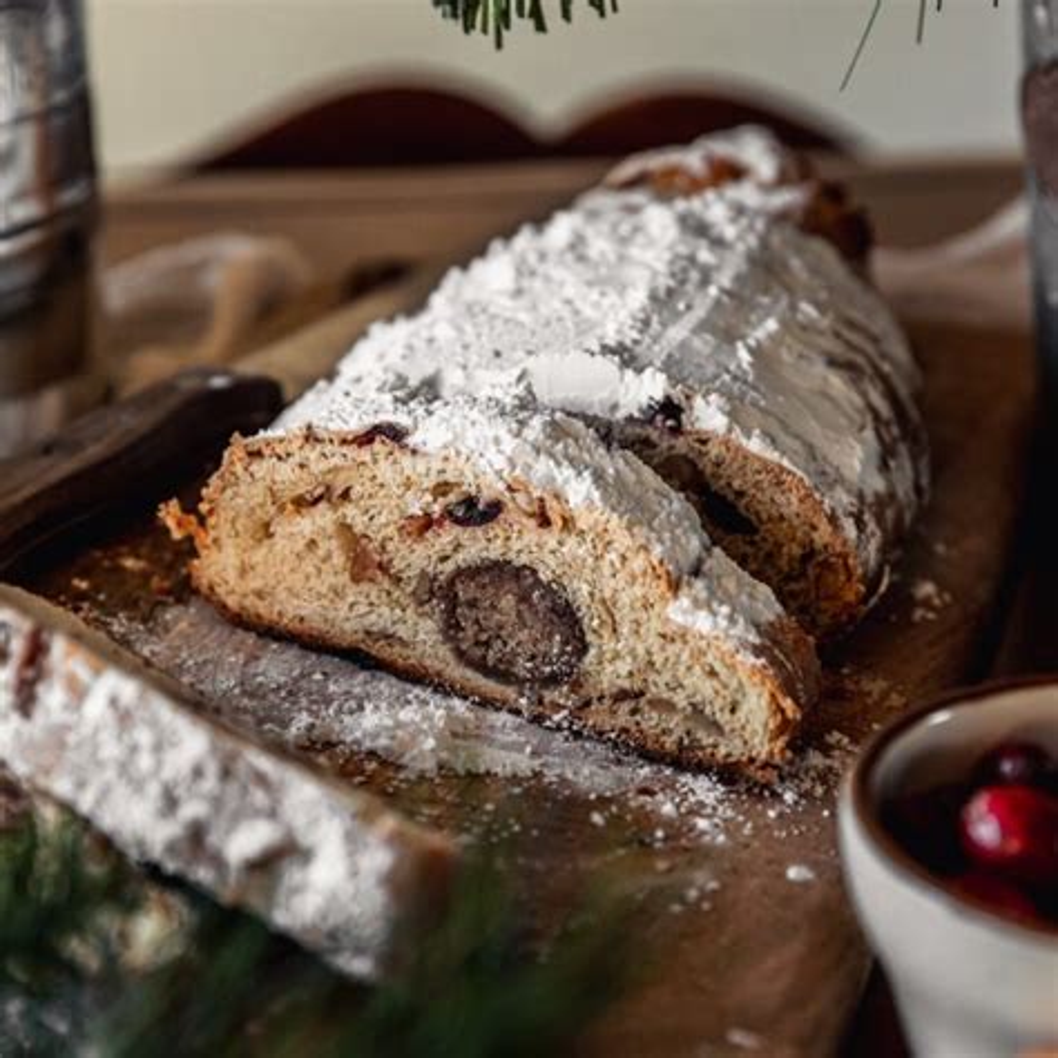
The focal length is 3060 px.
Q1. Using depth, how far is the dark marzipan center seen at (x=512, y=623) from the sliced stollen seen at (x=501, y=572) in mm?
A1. 12 millimeters

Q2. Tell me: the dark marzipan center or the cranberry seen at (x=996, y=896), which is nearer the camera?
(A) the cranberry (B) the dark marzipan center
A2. A

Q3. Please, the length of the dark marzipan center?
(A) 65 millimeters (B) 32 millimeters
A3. B

